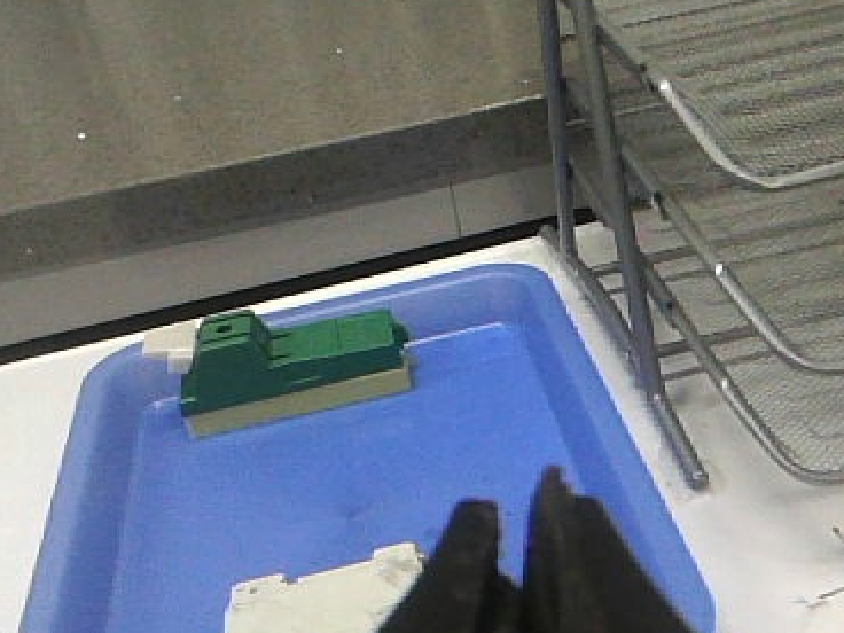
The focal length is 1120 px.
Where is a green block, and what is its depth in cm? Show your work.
Pixel: (251, 372)
Endpoints: (185, 380), (406, 332)
Size in the image = sqrt((406 - 185)**2 + (380 - 332)**2) = 226 px
True size ~ 11.7 cm
Distance = focal length * true size / size in the image = 1120 * 11.7 / 226 = 58.0 cm
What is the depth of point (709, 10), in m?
0.599
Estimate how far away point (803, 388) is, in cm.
55.6
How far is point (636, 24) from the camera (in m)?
0.595
